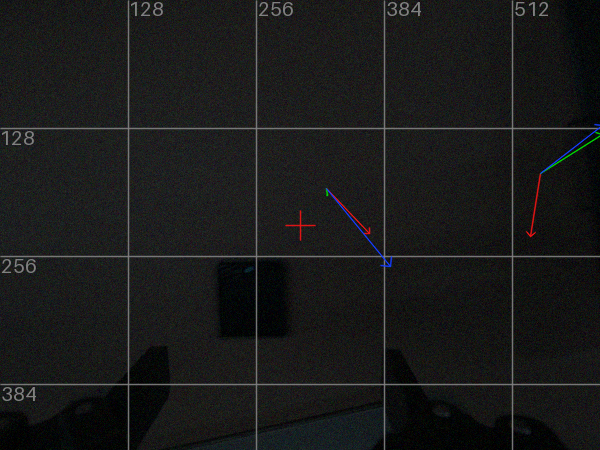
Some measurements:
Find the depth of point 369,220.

~37.7 cm

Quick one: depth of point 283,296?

~38.2 cm

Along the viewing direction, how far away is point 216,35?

~36.9 cm

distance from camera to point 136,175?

~38.3 cm

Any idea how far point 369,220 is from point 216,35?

~24.8 cm

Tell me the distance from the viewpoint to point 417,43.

~36.2 cm

